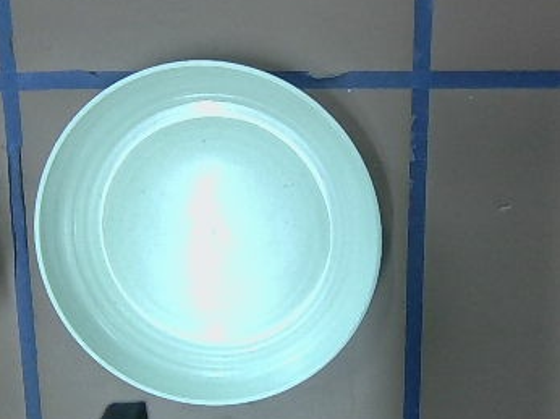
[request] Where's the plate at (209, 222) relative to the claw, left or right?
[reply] left
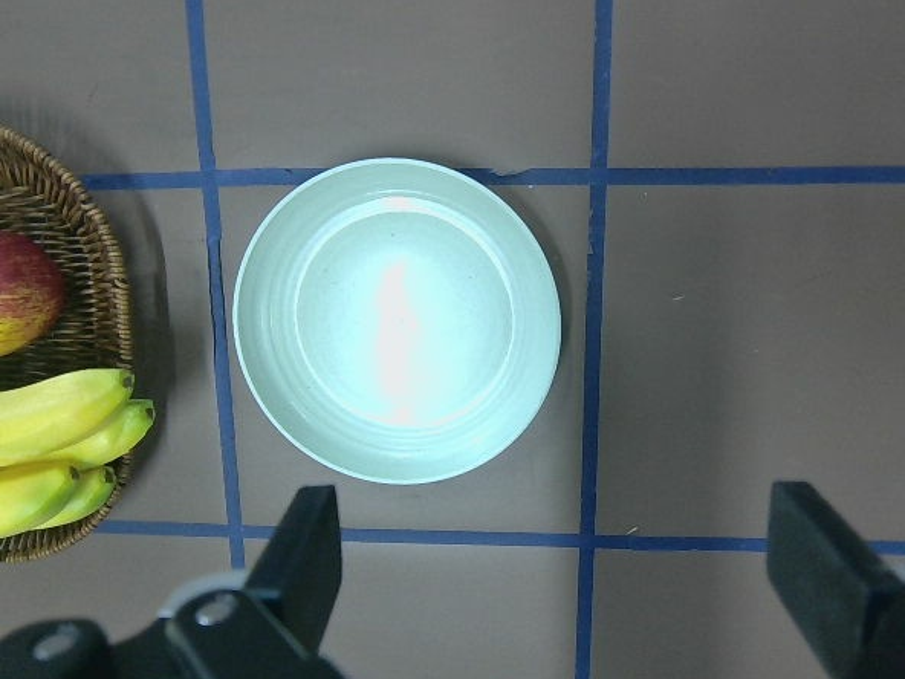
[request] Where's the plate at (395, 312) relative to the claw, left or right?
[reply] left
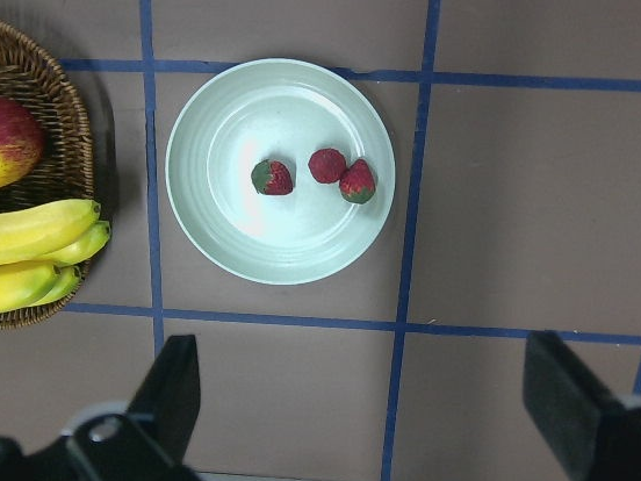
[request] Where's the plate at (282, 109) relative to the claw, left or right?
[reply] left
